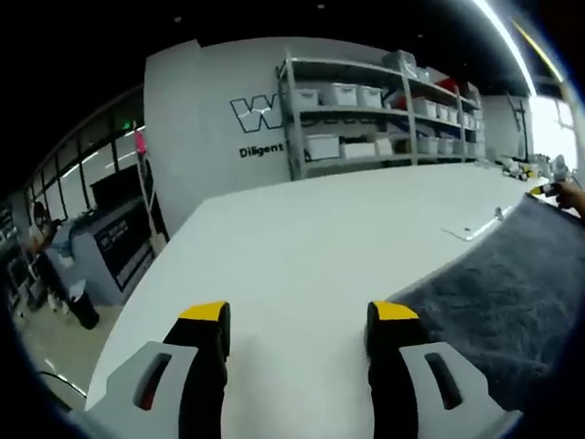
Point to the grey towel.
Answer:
(512, 301)

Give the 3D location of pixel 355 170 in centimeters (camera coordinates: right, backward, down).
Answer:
(82.3, -255.2, -66.9)

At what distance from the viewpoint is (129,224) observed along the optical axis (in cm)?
136.8

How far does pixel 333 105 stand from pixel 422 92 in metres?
2.058

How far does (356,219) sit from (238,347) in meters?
0.259

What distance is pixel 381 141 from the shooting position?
2188 mm

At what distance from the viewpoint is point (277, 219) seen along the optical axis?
1.196 ft

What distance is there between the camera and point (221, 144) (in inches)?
80.96

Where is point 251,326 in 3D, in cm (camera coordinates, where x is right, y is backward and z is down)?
(-3.5, -13.7, 8.7)

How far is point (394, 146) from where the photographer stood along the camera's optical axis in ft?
8.468

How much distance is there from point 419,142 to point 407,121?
0.435 meters

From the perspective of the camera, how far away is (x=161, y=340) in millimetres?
113

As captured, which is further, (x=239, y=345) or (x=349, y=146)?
(x=349, y=146)

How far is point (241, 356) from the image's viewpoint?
0.109 metres

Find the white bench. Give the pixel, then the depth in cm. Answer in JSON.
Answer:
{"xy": [302, 247], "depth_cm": 25.3}

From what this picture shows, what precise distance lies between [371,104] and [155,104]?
2.499m

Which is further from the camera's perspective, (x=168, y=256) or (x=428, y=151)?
(x=428, y=151)

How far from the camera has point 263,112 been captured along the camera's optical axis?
81.68 inches

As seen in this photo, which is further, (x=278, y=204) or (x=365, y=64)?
(x=365, y=64)
